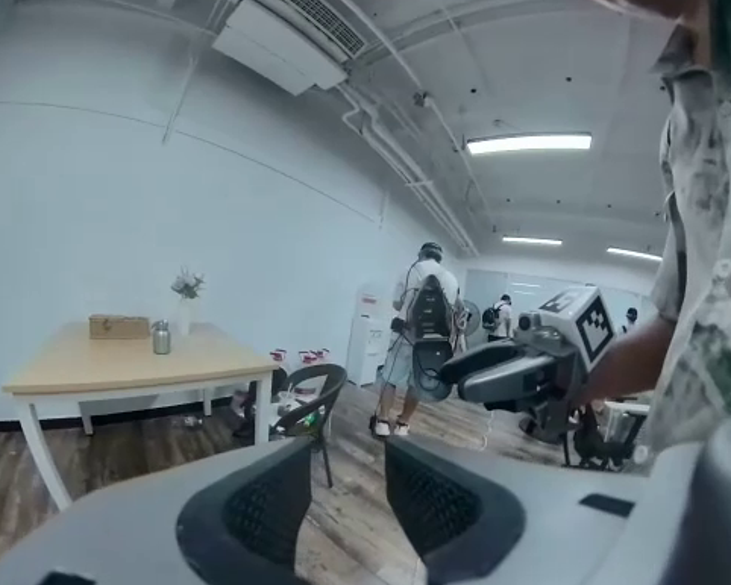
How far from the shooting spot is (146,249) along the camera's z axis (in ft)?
3.936

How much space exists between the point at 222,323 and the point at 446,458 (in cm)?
201.4

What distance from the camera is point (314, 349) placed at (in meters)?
2.511

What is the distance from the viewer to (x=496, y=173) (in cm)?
381.3

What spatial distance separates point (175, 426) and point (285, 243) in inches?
73.23

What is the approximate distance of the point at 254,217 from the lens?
1.851 m

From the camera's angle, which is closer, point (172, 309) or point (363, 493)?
point (363, 493)

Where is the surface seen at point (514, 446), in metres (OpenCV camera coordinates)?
(1.501, 1.452, 1.730)

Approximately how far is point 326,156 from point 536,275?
5.175m

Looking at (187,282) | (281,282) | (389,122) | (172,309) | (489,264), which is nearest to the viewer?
(187,282)

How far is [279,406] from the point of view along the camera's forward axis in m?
1.146

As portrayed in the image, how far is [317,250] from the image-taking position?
2.447m

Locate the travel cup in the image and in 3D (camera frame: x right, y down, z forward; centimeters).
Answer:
(161, 338), at (-85.3, 17.0, 74.0)

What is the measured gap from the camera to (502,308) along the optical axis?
14.493ft

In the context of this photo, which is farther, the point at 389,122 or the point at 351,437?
the point at 389,122

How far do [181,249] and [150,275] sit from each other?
289 millimetres

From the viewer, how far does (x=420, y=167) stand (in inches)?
118.42

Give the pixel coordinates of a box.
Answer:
(120, 329)

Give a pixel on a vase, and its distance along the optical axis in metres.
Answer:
(184, 309), 1.072 metres

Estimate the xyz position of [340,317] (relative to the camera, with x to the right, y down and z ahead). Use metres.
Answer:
(-0.310, 0.309, 2.807)
